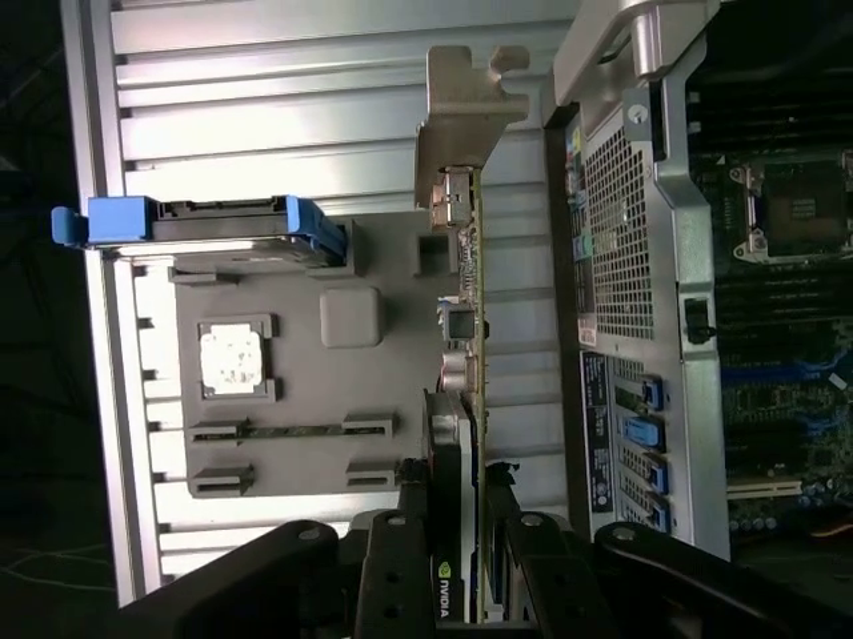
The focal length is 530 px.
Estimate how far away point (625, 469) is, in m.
0.36
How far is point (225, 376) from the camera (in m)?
0.38
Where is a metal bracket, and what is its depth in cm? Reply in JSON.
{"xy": [469, 107], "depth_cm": 12.2}
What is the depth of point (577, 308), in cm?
37.6
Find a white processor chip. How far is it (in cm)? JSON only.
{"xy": [232, 358], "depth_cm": 37.4}
